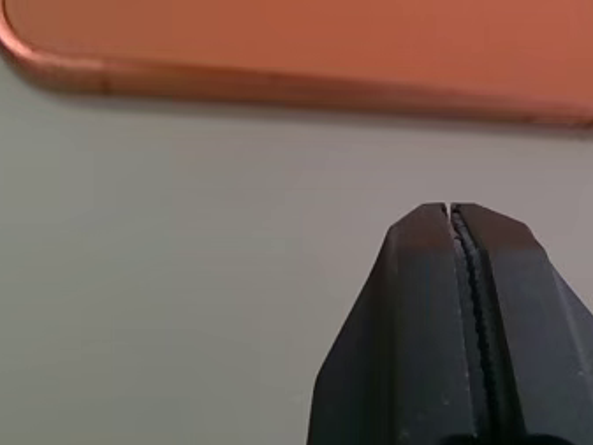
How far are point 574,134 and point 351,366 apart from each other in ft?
0.319

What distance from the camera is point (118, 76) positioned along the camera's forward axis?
122mm

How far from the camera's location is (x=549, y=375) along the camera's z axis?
6.1 cm

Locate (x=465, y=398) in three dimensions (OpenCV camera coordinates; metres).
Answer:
(0.015, 0.015, 0.061)

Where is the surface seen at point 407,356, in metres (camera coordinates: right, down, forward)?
(0.010, 0.012, 0.064)

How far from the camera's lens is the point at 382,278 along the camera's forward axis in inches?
2.92

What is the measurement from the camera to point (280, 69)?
0.127m

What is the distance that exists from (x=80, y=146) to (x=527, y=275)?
81 millimetres

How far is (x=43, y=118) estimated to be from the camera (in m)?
0.122

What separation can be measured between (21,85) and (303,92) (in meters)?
0.048

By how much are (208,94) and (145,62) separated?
1.2 centimetres

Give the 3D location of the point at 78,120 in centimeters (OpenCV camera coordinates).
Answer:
(-3.7, -1.8, 12.3)

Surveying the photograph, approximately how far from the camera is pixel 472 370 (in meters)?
0.065

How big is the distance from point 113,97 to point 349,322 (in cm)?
7.0

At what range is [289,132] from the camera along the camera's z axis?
12.8 centimetres

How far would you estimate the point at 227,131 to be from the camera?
127mm

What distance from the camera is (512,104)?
0.138 m
